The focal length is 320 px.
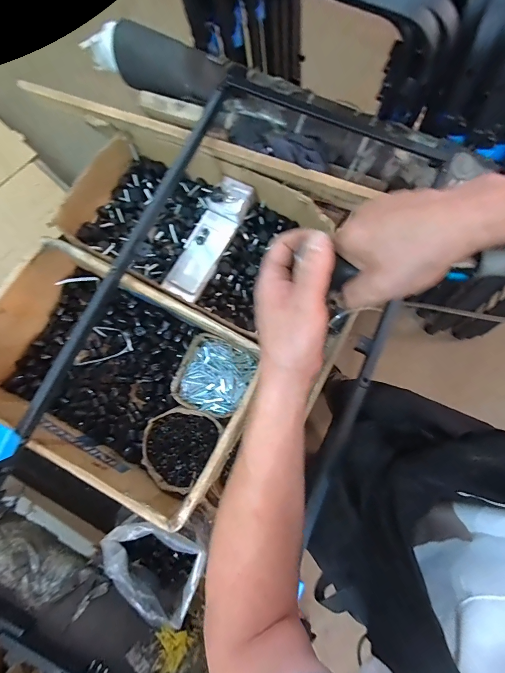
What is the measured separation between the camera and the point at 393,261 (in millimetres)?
257

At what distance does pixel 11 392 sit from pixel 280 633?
27.73 inches

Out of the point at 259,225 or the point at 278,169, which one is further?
the point at 259,225

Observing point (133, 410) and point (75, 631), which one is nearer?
point (75, 631)

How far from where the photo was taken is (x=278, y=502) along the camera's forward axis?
11.98 inches

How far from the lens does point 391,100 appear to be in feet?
2.107

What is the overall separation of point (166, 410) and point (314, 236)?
538 millimetres

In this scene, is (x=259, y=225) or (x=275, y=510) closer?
(x=275, y=510)

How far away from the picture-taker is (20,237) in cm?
149.2

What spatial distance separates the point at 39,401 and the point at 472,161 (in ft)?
3.039

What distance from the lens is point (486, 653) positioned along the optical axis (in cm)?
19.6

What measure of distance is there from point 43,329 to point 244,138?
626mm

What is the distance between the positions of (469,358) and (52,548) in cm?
165.4

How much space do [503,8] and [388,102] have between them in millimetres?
196

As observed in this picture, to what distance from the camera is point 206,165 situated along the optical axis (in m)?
0.821

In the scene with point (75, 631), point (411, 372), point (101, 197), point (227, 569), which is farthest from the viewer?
point (411, 372)

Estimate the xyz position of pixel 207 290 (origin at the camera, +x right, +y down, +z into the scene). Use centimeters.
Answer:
(-10.4, -10.6, 74.1)

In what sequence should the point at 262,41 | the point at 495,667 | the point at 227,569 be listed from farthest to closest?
the point at 262,41
the point at 227,569
the point at 495,667

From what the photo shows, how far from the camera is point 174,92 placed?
0.748 meters

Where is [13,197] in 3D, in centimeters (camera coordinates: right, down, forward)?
(-110.4, -64.1, 148.6)

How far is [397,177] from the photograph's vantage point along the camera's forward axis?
26.96 inches

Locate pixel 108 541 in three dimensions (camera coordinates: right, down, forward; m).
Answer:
(-0.246, 0.350, 0.548)

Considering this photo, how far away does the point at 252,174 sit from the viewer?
71.0 cm
